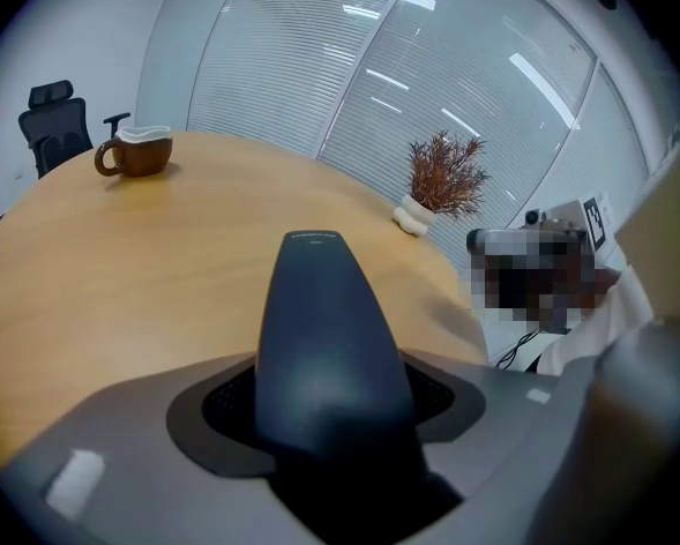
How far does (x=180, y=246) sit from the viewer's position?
0.127m

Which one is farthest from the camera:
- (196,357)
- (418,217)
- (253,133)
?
(253,133)

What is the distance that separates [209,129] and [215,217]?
1.290 meters

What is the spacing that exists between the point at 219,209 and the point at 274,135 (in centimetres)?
89.8

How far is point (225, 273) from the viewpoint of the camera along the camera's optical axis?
0.445ft

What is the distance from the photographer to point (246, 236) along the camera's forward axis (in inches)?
7.00

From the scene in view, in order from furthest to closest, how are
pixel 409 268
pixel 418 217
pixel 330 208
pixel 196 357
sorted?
pixel 418 217 → pixel 330 208 → pixel 409 268 → pixel 196 357

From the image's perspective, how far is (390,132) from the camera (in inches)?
25.66

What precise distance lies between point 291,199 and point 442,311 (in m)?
0.319

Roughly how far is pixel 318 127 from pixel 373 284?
0.887m

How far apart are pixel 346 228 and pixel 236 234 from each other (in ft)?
0.610

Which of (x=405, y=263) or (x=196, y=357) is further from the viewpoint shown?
(x=405, y=263)

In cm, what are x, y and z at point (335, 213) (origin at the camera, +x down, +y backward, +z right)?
(-11.6, -32.7, -0.9)

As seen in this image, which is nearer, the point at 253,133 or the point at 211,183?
the point at 211,183

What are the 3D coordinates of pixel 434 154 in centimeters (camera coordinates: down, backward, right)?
(-25.9, -31.3, 21.1)

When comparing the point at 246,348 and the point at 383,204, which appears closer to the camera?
the point at 246,348

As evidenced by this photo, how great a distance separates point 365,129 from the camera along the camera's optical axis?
2.198 feet

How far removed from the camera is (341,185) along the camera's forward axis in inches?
19.73

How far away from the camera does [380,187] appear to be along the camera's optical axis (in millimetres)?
810

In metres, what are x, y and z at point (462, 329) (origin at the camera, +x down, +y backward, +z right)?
(0.093, -0.243, 0.196)

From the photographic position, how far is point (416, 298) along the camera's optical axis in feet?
0.795

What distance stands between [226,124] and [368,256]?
4.116 ft

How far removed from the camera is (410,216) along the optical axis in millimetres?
420
